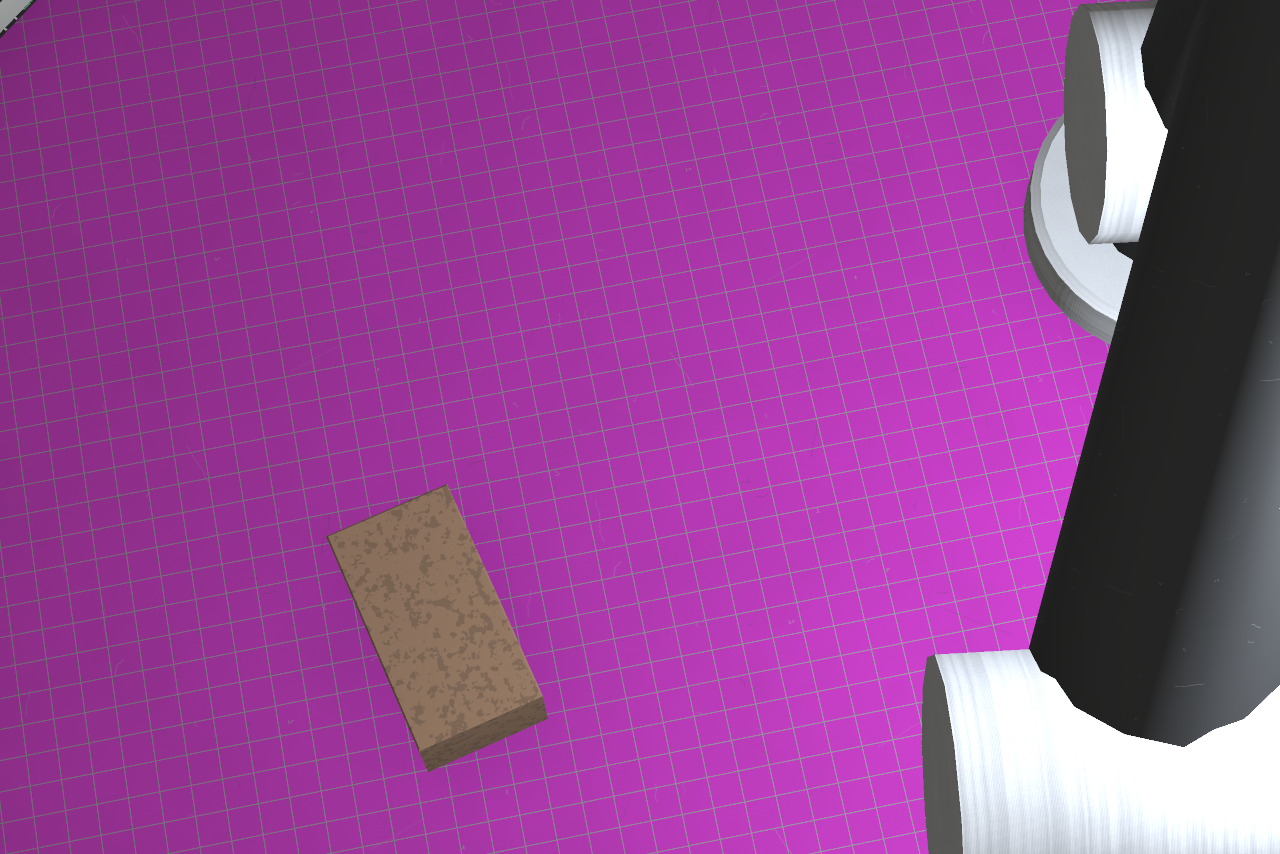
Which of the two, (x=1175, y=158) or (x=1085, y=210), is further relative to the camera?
(x=1085, y=210)

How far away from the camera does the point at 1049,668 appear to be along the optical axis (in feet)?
2.526

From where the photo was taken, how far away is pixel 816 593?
1.143 meters

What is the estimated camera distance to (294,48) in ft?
4.054

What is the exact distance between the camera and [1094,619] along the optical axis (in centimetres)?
75.6

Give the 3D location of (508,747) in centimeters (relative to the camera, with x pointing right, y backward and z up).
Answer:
(-5.7, -112.2, -13.9)

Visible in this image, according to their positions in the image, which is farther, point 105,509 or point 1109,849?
point 105,509

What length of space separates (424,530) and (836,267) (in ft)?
0.768

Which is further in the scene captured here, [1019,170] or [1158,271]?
[1019,170]

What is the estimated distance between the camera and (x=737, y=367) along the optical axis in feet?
3.867

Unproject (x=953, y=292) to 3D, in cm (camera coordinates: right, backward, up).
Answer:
(14.4, -118.9, 6.2)

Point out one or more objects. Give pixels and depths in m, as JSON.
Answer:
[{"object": "box", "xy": [438, 627], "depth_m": 1.095}]

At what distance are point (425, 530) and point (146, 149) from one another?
251mm

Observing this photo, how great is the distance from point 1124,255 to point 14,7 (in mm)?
537

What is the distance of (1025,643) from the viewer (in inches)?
44.65

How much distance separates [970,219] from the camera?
3.940ft

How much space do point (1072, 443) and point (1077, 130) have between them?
147 millimetres

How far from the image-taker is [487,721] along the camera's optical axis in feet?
3.553
